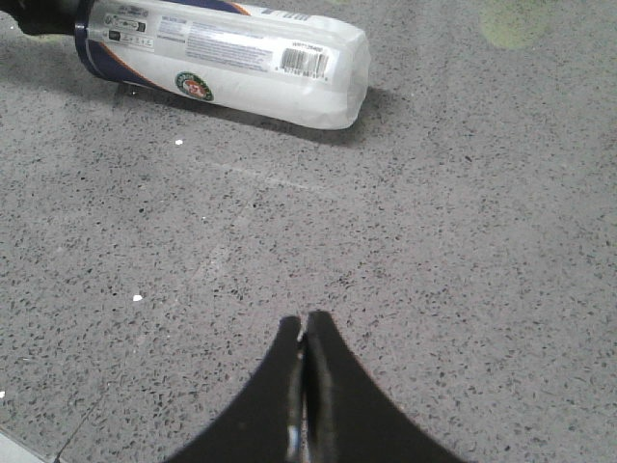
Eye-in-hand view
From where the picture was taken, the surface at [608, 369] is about 0.24 m away.
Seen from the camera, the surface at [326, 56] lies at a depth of 0.30 m.
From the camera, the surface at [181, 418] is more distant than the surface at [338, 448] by 0.17 m.
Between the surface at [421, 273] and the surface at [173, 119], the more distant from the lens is the surface at [173, 119].
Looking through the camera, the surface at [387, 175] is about 0.33 m away.
